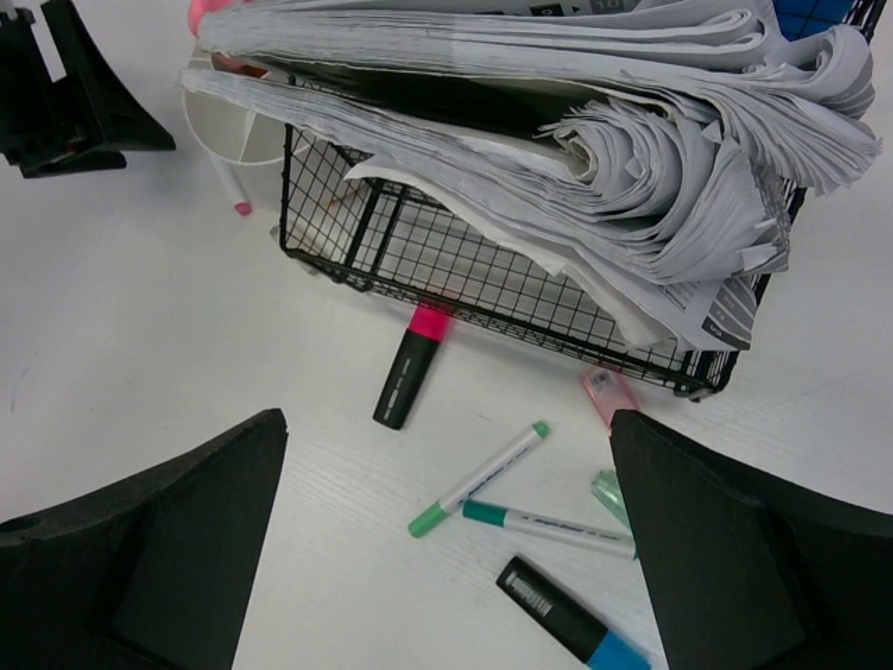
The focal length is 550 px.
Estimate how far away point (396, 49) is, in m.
0.14
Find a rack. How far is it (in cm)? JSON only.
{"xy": [373, 233], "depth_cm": 44.2}
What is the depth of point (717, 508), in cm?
9.1
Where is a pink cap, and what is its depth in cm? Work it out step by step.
Location: (429, 321)
Edges: (414, 316), (445, 329)
Size in pixels = √((445 - 414)² + (329 - 316)²) = 34 px
Real size ≈ 2.5 cm
Distance from the camera = focal length × real size / size in pixels = 550 × 2.5 / 34 = 40.4 cm
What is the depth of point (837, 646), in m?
0.07
